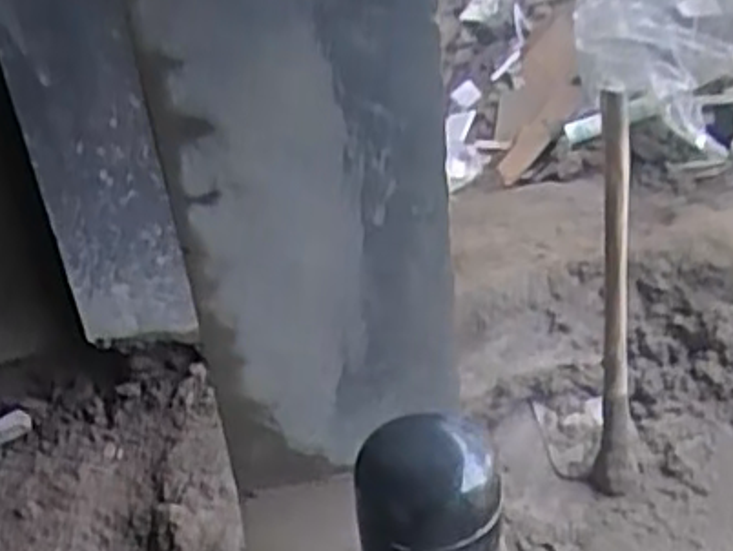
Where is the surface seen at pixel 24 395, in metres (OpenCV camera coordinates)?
(-0.595, 0.207, 1.839)

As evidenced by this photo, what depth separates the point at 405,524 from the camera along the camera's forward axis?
45.8 cm

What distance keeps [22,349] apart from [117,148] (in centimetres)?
45.7

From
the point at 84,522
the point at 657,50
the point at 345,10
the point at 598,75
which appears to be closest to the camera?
the point at 345,10

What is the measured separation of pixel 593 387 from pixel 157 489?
0.747 m

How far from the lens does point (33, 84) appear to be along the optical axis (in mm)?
1522

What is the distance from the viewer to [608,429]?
1.724 m

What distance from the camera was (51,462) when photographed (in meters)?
1.796

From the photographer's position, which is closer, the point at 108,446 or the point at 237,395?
the point at 237,395

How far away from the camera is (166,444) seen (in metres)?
1.749

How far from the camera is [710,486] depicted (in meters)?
1.718

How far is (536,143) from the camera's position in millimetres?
2343

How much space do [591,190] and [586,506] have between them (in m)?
0.730

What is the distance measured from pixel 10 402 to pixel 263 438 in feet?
4.430

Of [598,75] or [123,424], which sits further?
[598,75]

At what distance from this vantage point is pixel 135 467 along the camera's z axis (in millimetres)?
1742

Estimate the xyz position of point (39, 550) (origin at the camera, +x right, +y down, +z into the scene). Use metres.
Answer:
(-0.526, 0.441, 1.688)

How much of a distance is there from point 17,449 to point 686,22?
151.0cm

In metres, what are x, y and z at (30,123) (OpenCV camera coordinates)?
(-0.496, -0.224, 1.581)

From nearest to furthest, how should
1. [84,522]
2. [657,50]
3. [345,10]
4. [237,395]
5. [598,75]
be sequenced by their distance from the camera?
[345,10], [237,395], [84,522], [657,50], [598,75]

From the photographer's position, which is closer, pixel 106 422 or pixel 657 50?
pixel 106 422

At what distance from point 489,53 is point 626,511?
1.172m

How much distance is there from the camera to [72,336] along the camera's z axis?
1.798 m
